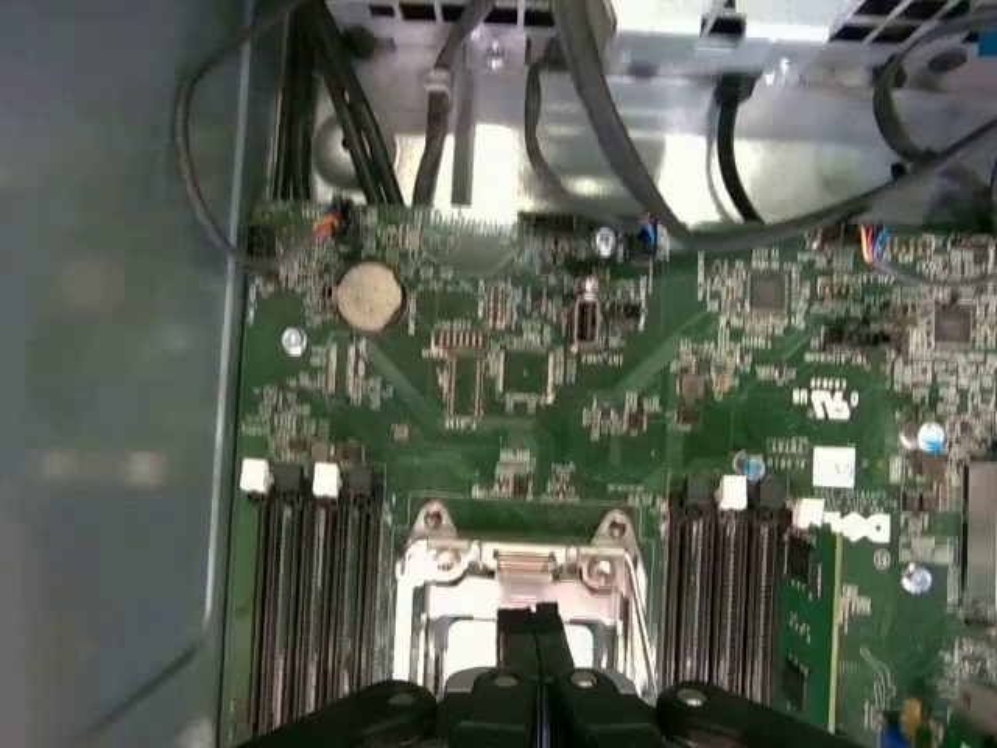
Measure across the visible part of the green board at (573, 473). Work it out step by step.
Actual size ≈ 22.3 cm
Opposite edges: (239, 455), (961, 494)
Size in the image = √((961 - 239)² + (494 - 455)²) = 723 px
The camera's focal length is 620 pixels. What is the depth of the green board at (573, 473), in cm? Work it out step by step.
Depth = focal length × actual size / size in the image = 620 × 22.3 / 723 = 19.1 cm
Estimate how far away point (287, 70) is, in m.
0.21
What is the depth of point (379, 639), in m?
0.19
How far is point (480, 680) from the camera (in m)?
0.11
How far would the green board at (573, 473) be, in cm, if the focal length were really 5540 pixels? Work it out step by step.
Depth = focal length × actual size / size in the image = 5540 × 22.3 / 723 = 170.9 cm
